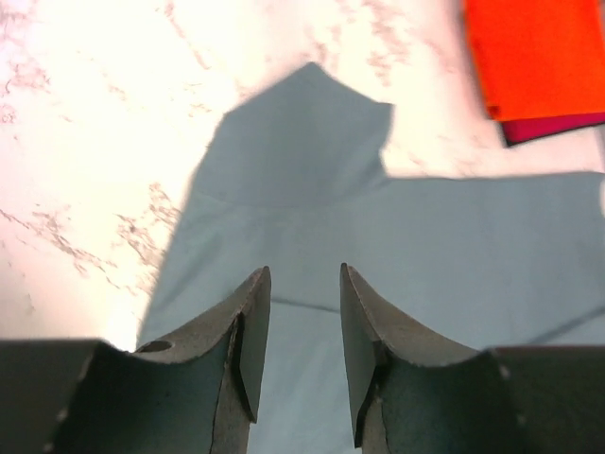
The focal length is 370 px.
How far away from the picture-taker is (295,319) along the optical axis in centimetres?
42.0

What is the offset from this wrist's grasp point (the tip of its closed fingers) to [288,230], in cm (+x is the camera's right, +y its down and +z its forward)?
(-2.0, -1.7, 27.9)

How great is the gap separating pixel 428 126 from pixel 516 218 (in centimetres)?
18.5

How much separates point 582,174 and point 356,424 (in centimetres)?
64.1

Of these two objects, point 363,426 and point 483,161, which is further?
point 483,161

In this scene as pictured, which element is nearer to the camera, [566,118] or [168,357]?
[168,357]

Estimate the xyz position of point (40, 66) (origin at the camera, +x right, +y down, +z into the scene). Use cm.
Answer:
(-27.2, -16.5, 37.2)

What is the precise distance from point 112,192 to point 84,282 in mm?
94

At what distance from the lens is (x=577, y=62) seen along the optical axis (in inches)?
19.93

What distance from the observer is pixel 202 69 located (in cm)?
41.8

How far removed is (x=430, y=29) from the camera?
1.686 ft

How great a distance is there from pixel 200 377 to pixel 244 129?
0.400 m

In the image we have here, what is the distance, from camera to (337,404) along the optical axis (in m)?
0.420

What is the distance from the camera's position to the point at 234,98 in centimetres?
42.6

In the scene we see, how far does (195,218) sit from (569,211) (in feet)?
1.772

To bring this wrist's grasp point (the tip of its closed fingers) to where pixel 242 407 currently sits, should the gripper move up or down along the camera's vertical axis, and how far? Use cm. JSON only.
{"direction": "down", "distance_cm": 2.3}

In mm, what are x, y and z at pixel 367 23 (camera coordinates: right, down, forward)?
(78, -271, 486)

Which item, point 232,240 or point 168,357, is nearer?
point 168,357

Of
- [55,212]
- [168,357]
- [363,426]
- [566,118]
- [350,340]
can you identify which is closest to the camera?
[168,357]

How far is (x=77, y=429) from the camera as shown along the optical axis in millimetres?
31

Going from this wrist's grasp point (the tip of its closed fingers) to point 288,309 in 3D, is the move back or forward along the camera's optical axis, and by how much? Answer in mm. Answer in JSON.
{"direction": "forward", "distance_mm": 270}

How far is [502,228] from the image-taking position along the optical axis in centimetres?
51.5

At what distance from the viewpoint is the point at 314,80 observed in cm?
45.3

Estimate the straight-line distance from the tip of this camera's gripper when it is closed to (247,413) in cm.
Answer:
6.4

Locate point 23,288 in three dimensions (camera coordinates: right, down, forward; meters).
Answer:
(-0.272, 0.057, 0.350)

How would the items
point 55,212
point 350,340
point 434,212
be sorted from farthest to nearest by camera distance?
point 434,212
point 55,212
point 350,340

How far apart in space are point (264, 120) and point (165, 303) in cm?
23.1
